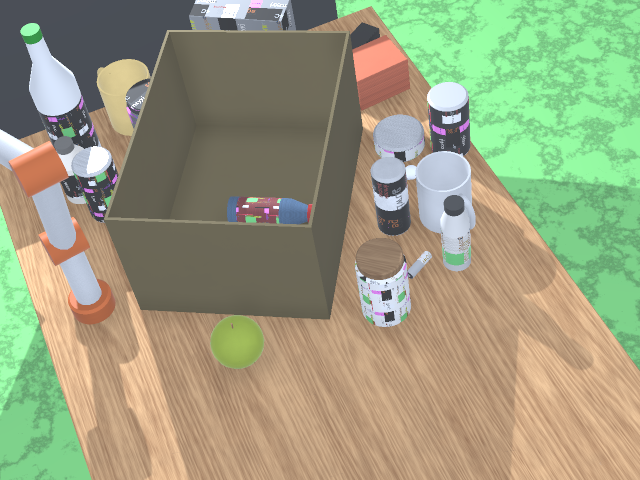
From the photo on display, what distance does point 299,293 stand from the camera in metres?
1.760

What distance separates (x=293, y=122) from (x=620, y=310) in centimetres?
94.2

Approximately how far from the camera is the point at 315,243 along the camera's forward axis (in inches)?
65.66

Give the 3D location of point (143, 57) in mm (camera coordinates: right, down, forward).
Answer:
(-359, -371, 2428)

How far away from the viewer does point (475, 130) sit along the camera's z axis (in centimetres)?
296.7

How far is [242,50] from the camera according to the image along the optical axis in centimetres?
193.8

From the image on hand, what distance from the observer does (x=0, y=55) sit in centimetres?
228.8

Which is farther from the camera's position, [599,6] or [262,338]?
[599,6]

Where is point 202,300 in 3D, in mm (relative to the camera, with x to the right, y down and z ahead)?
(-179, 92, 1813)

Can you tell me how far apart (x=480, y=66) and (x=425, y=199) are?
1355 millimetres

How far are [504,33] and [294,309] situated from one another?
1.616m

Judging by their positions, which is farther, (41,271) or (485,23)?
(485,23)

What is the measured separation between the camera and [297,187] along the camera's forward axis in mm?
1976

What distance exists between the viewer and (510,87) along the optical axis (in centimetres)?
304.6

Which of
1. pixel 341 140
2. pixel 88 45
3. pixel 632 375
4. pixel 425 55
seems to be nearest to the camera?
pixel 632 375

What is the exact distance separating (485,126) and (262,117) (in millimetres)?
1051

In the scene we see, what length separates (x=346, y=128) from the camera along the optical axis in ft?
6.174
